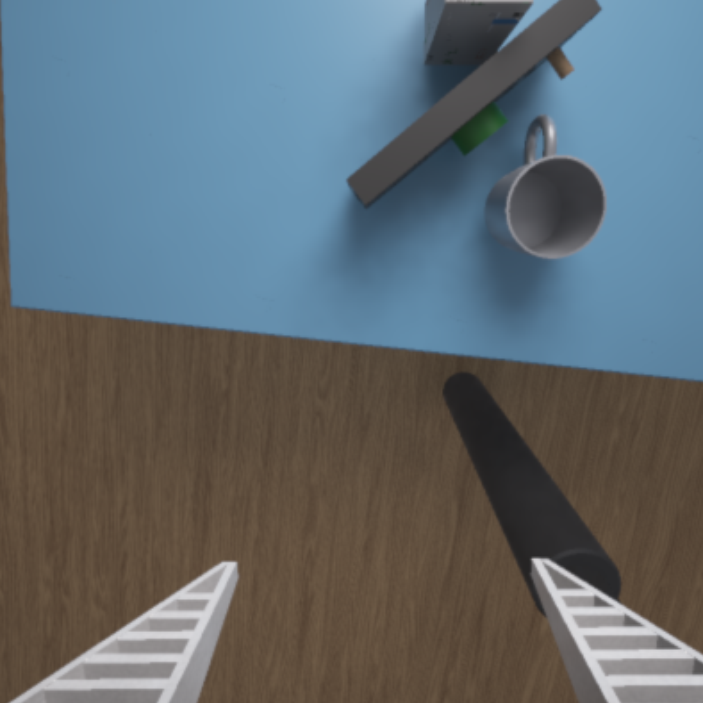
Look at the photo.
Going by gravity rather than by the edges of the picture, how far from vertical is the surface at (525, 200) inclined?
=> 90°.
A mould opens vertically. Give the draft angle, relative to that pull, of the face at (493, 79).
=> 90°.
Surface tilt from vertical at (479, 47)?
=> 0°.
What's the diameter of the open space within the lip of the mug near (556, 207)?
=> 0.070 m.
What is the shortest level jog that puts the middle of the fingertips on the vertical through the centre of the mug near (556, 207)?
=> 0.161 m.
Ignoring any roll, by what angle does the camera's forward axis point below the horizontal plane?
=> 76°.
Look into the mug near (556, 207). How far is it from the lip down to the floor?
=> 0.078 m.
